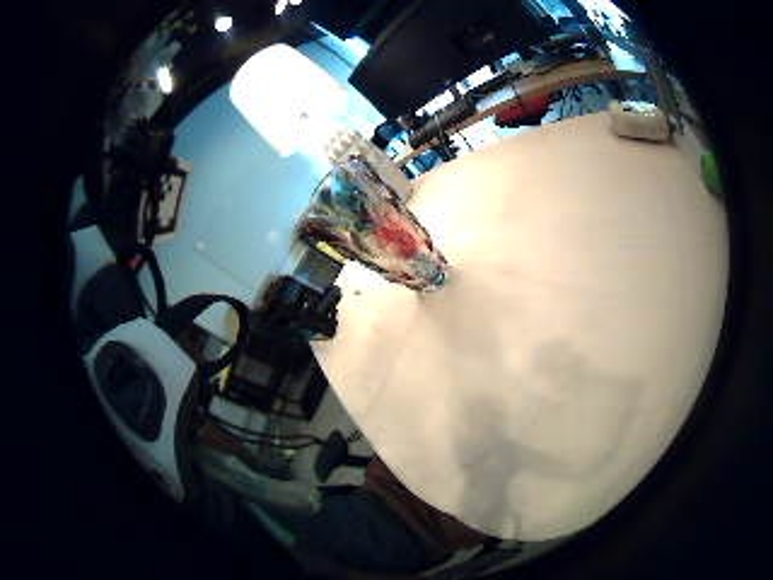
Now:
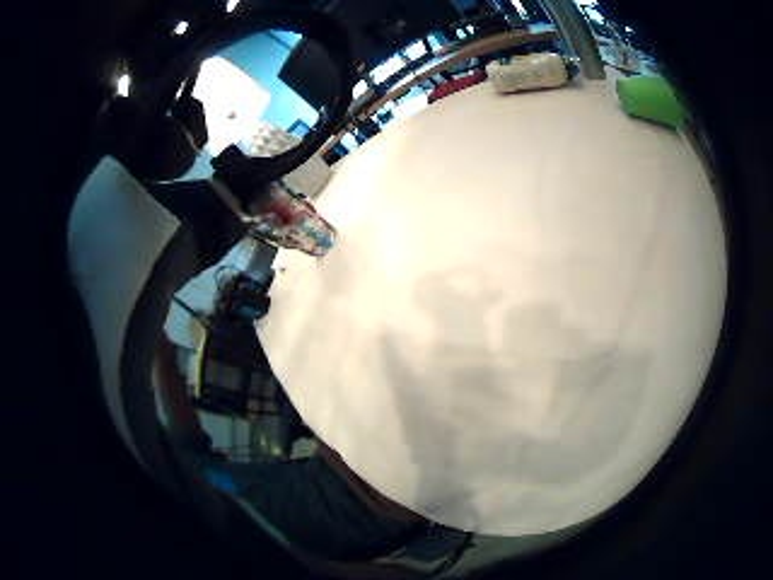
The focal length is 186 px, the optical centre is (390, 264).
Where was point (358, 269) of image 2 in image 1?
[511, 324]
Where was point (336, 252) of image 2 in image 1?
[461, 291]
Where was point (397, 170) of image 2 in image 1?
[531, 203]
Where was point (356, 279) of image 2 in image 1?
[510, 337]
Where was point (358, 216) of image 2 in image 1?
[487, 250]
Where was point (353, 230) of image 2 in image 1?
[484, 268]
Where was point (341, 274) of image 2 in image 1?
[479, 324]
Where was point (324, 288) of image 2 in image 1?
[450, 337]
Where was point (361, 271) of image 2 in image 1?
[517, 329]
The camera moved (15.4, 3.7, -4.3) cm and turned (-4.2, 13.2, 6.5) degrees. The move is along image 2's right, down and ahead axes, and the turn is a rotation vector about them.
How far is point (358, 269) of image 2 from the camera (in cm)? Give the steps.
Match in image 1: (511, 324)
Lens distortion: too large to triangulate
Depth by eye ≈ 27.7 cm
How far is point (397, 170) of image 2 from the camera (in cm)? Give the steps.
Match in image 1: (531, 203)
Lens distortion: too large to triangulate
Depth by eye ≈ 35.4 cm
